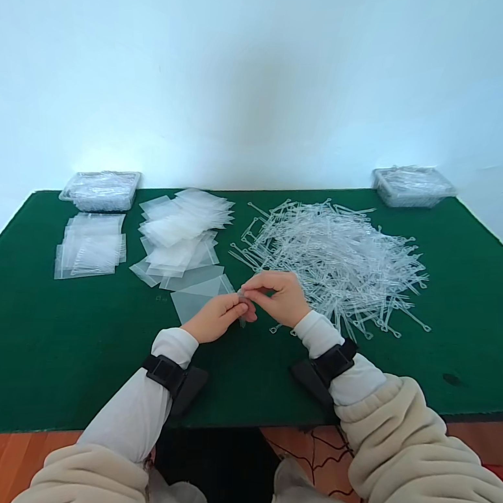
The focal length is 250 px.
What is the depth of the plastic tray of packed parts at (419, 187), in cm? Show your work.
Edges: (373, 187), (454, 187)
Physical size ~ 22.2 cm
Size in pixels = 454 - 373 = 81 px
Distance from the camera = focal length * physical size / size in pixels = 250 * 22.2 / 81 = 68.5 cm
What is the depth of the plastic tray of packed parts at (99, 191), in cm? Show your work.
Edges: (60, 192), (135, 192)
Physical size ~ 20.0 cm
Size in pixels = 135 - 60 = 75 px
Distance from the camera = focal length * physical size / size in pixels = 250 * 20.0 / 75 = 66.7 cm
